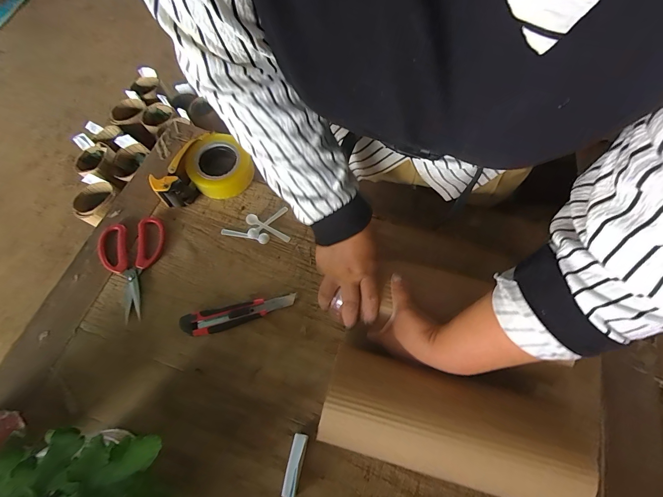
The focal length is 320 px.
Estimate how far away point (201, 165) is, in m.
0.583
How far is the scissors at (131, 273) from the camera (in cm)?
56.2
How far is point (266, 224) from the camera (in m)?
0.602
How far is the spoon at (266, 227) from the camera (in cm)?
59.7
